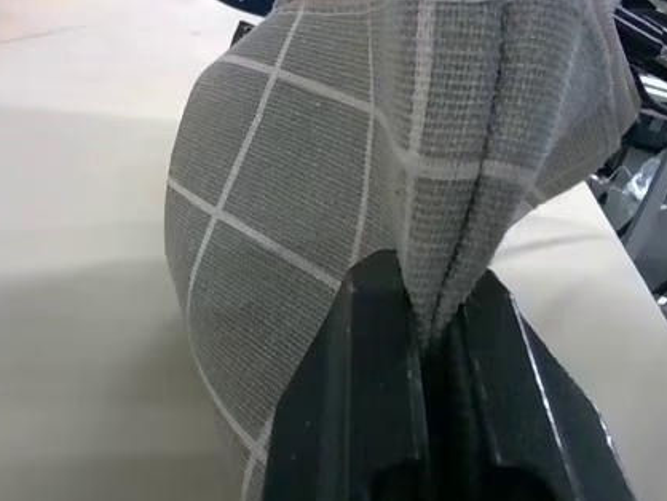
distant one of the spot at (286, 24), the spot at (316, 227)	The spot at (286, 24).
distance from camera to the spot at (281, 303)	11.5 cm.
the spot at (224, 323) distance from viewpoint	12.5 cm.
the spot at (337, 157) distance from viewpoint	11.6 cm.
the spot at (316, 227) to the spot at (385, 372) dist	5.5 cm.
